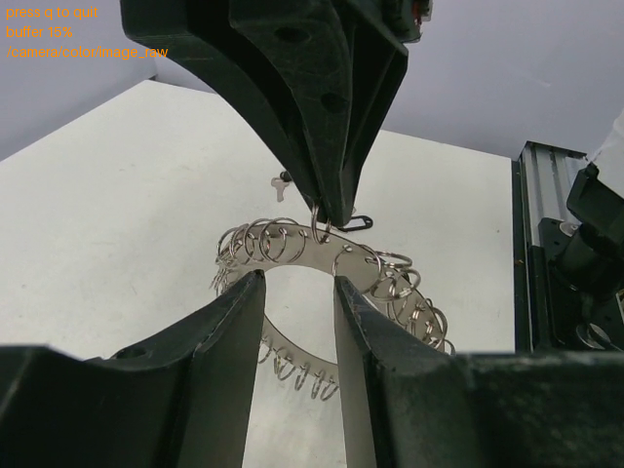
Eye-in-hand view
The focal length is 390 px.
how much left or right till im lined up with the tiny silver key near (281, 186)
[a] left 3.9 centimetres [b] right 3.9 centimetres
a
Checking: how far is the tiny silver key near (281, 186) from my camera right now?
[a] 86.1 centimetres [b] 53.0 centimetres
b
